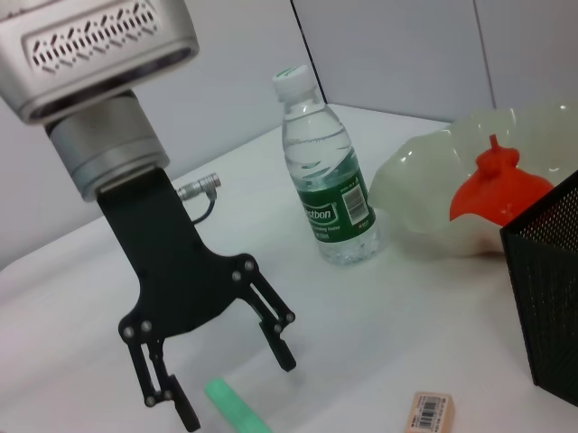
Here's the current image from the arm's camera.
more distant of the plate / the orange: The plate.
gripper opening for the bottle: 59 mm.
3D dist the orange at (498,185) to the plate at (424,181): 123 mm.
length (the bottle): 177 mm.
